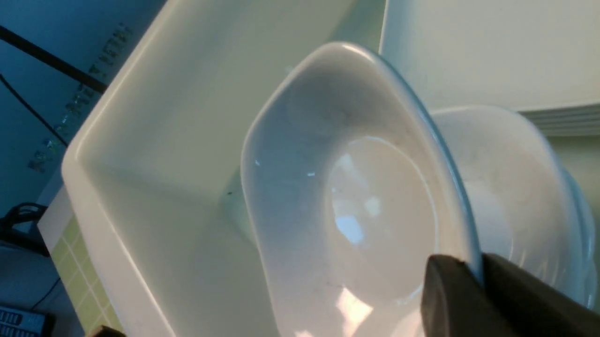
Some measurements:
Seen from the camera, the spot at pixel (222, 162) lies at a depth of 0.41 m.
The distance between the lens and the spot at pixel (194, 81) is 0.37 m.
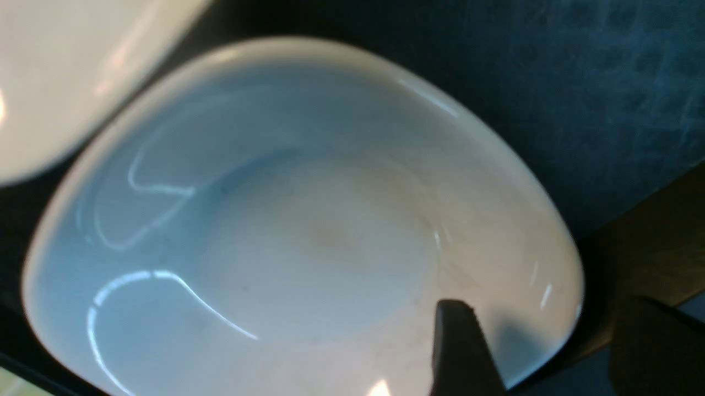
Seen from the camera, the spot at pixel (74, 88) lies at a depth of 0.11 m.
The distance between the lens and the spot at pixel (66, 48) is 0.10 m.
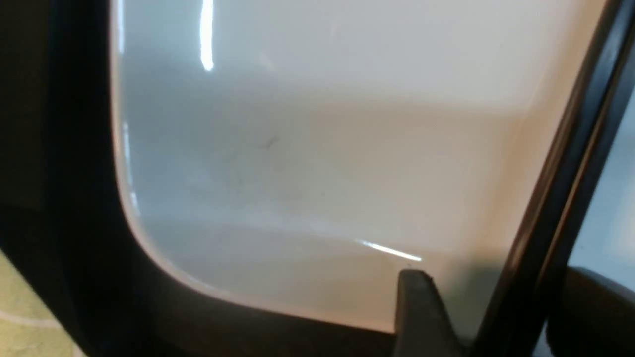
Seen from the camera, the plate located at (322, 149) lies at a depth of 0.11 m.
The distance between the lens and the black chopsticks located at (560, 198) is 0.11 m.
